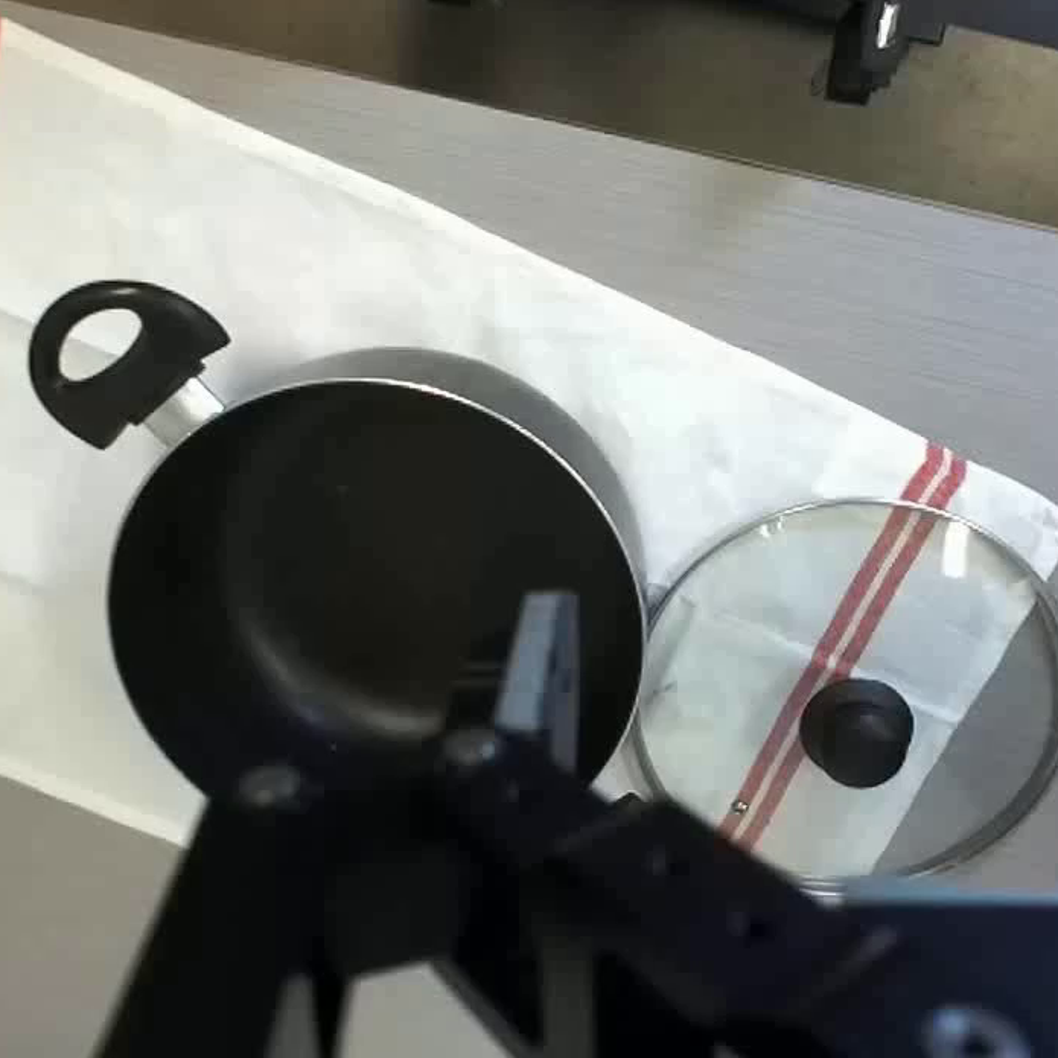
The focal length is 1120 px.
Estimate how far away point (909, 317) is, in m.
0.56
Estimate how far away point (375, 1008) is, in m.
0.72
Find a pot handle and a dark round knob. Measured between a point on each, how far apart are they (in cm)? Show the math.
Pot handle: pixel (107, 401), depth ≈ 48.6 cm
Dark round knob: pixel (857, 720), depth ≈ 58.7 cm
Difference in the image plane ≈ 37.8 cm
Depth difference = 58.7 − 48.6 = 10.1 cm
Total distance = √(difference in the image plane² + depth difference²) = √(37.8² + 10.1²) = 39.1 cm
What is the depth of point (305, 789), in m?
0.11
